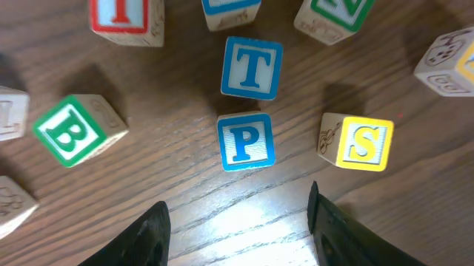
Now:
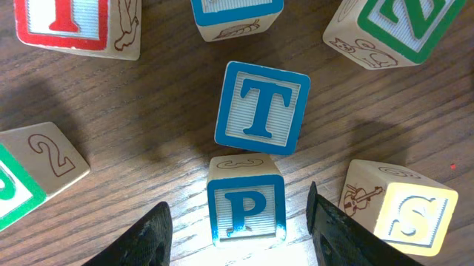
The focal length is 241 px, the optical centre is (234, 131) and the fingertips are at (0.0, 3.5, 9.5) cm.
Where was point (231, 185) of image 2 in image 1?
[234, 122]
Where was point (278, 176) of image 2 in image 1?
[266, 115]
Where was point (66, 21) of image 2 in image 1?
[121, 16]
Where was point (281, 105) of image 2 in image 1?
[264, 65]
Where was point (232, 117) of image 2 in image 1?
[232, 75]
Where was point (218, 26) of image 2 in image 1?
[219, 15]
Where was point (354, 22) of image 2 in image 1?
[309, 7]
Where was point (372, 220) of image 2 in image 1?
[336, 147]
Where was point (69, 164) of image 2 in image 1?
[116, 122]
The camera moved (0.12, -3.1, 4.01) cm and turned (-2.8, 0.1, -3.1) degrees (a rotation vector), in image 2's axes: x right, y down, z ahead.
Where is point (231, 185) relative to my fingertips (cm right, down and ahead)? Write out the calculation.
Match in image 1: (234, 122)
Lens distortion: small
With the camera's turn undone = (234, 122) rotated by (2.8, -0.1, 3.1) degrees = (234, 110)
Disparity in y = 110 - 185 = -75 px
Pixels from centre = 110 - 131 = -21 px
Depth = (focal length * move down - pixels from centre * move ahead) / disparity = (241 * (-3.1) - (-21) * 4.01) / (-75) = (-747.1 - (-84.21)) / (-75) = -662.89 / (-75) = 8.8 cm
Right of the camera = (x - centre x) * depth / focal length = (231 - 234) * 8.8 / 241 = -0.1 cm
Down from the camera = (y - centre y) * depth / focal length = (185 - 131) * 8.8 / 241 = 2.0 cm
Offset = (right, down, depth) - fingertips = (-0.1, 2.0, 8.8) - (0.0, 3.5, 9.5) = (-0.1, -1.5, -0.7) cm
Would closing now pinch that exact spot? maybe
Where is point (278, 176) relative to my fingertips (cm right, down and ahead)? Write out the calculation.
Match in image 1: (266, 115)
Lens distortion: small
With the camera's turn undone = (266, 115) rotated by (2.8, -0.1, 3.1) degrees = (267, 105)
Disparity in y = 105 - 176 = -71 px
Pixels from centre = 105 - 131 = -26 px
Depth = (focal length * move down - pixels from centre * move ahead) / disparity = (241 * (-3.1) - (-26) * 4.01) / (-71) = (-747.1 - (-104.26)) / (-71) = -642.84 / (-71) = 9.1 cm
Right of the camera = (x - centre x) * depth / focal length = (278 - 234) * 9.1 / 241 = 1.7 cm
Down from the camera = (y - centre y) * depth / focal length = (176 - 131) * 9.1 / 241 = 1.7 cm
Offset = (right, down, depth) - fingertips = (1.7, 1.7, 9.1) - (0.0, 3.5, 9.5) = (1.7, -1.8, -0.4) cm
Would closing now pinch that exact spot? no
